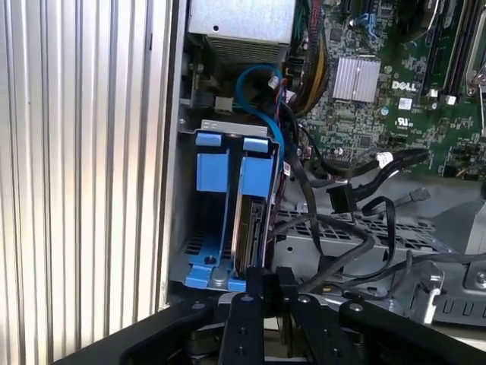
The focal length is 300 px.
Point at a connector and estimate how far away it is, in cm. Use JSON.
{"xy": [343, 201], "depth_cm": 15.3}
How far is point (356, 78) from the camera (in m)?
0.312
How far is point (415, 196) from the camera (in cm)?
33.8
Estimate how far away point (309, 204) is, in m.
0.251
